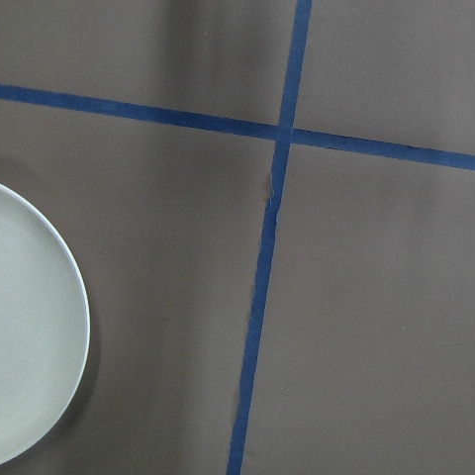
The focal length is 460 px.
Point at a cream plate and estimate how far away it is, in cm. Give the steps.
Location: (6, 327)
Endpoints: (23, 198), (23, 452)
Apparent size = 452 − 198 = 254 px
Actual size ≈ 17.0 cm
Depth = focal length × actual size / apparent size = 460 × 17.0 / 254 = 30.8 cm
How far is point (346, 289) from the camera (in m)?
0.322
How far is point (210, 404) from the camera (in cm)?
32.5
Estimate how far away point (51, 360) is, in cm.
31.4
